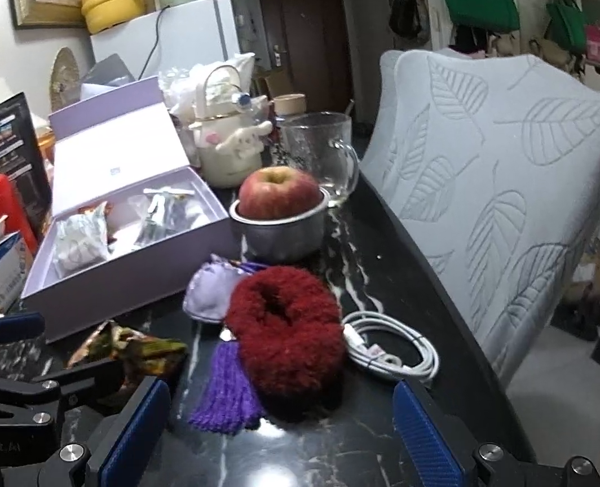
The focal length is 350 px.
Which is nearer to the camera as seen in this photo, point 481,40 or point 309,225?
point 309,225

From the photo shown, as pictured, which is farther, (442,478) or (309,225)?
(309,225)

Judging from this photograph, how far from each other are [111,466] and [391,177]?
0.587 metres

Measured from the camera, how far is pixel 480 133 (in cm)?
39.8

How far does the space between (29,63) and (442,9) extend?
191.8 centimetres

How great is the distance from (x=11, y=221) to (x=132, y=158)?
219 millimetres

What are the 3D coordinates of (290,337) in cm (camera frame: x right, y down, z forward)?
(-0.6, 5.6, 20.1)

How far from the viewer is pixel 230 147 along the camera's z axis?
478 mm

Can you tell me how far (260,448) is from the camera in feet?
0.585

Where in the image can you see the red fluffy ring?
(283, 329)

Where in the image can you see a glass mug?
(323, 154)

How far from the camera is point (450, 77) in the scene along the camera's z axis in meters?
0.459

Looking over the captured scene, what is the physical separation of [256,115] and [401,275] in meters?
0.354

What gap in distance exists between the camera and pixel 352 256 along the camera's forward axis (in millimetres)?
343

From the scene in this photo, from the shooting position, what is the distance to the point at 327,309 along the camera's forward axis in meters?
0.220

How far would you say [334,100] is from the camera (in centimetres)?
380.6

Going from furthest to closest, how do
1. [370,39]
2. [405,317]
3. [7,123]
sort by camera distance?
[370,39] → [7,123] → [405,317]

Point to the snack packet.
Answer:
(131, 346)

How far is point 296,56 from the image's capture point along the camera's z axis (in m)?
3.541

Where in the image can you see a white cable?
[391, 346]

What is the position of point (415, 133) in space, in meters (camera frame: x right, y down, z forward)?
(0.187, -0.181, 0.525)
